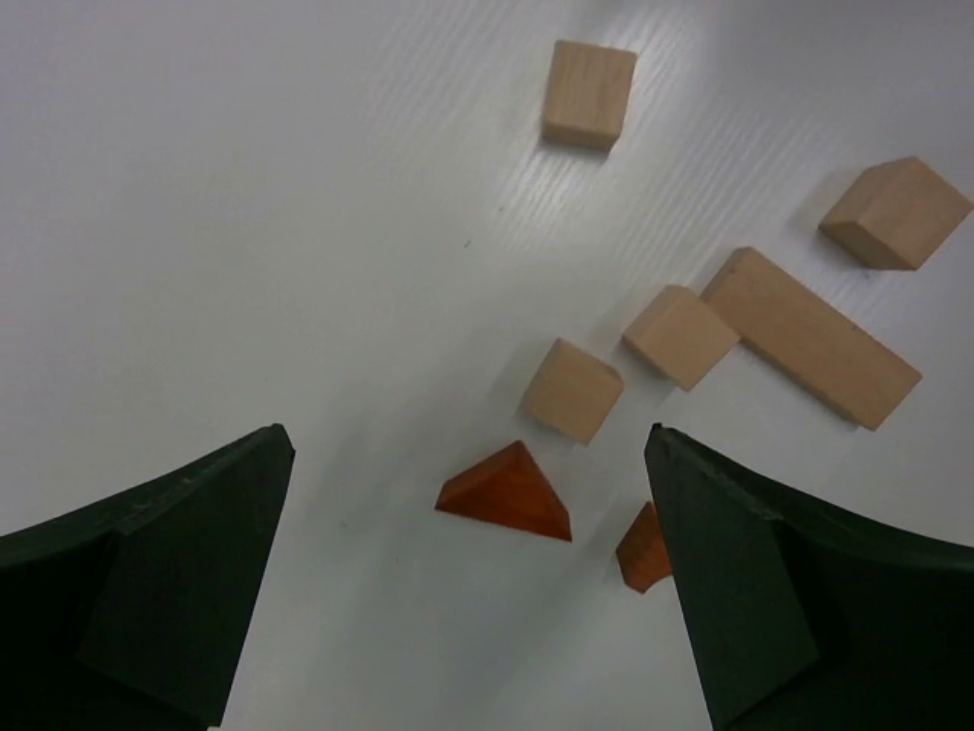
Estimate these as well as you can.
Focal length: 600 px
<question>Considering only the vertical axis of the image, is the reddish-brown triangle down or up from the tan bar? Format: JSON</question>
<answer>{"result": "down"}</answer>
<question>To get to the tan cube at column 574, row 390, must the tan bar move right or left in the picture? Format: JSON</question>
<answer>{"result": "left"}</answer>
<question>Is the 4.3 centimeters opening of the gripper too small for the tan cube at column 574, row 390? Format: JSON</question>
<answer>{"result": false}</answer>
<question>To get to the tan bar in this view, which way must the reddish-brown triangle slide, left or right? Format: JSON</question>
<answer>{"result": "right"}</answer>
